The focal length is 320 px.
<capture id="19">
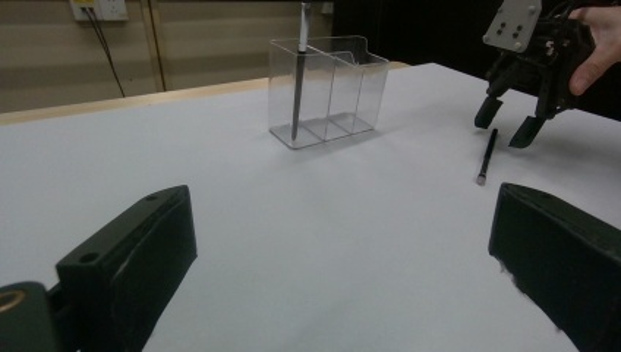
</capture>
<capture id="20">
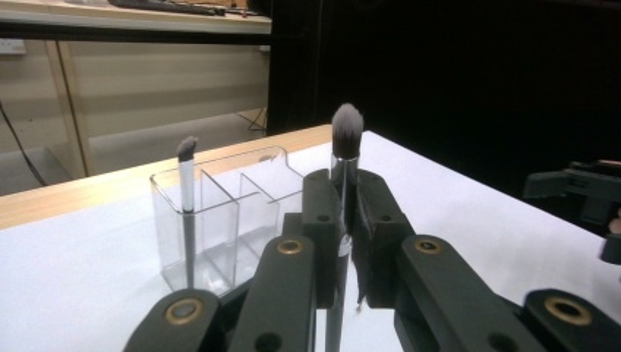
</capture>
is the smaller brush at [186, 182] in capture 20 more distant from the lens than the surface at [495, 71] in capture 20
no
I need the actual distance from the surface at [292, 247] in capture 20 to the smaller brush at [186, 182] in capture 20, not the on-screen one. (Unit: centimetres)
14.5 cm
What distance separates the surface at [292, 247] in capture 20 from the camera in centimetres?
6.9 cm
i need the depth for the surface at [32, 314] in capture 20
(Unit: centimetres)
23.6 cm
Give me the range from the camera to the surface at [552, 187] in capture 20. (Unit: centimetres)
31.5 cm
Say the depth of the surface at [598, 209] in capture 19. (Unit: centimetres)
30.4 cm
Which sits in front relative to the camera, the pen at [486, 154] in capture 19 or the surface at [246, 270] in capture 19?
the surface at [246, 270] in capture 19
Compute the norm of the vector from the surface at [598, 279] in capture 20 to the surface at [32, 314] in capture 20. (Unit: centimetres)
56.8 cm
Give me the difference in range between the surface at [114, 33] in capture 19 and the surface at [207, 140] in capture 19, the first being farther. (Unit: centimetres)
86.3 cm
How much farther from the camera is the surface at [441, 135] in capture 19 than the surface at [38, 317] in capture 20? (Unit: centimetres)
17.3 cm
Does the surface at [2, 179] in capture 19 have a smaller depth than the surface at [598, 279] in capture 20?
yes
